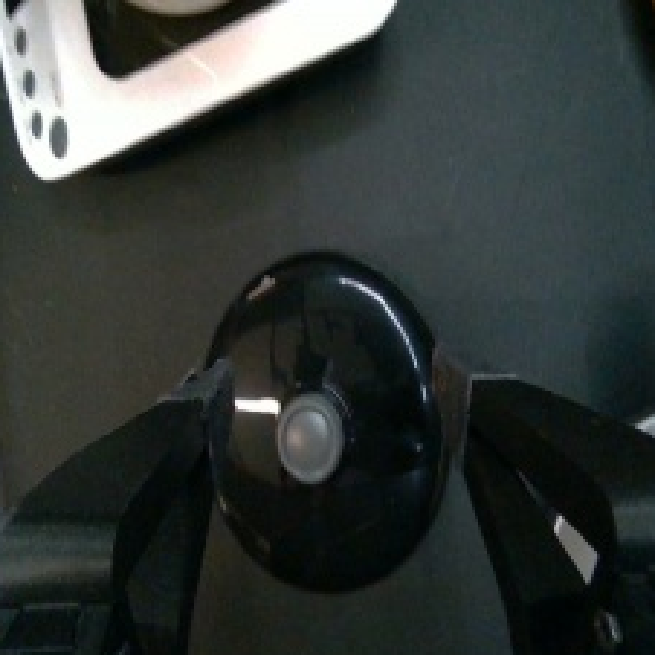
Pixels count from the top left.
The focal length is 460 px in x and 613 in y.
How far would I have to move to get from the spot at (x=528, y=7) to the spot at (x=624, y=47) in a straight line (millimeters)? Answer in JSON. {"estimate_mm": 41}
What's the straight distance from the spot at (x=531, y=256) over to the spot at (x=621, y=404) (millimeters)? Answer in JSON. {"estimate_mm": 61}
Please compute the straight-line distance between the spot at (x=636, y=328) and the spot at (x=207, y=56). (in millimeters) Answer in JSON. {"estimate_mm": 203}
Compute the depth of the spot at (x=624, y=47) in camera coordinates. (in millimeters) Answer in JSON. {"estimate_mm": 196}
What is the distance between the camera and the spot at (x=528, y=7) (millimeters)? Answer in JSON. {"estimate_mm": 202}
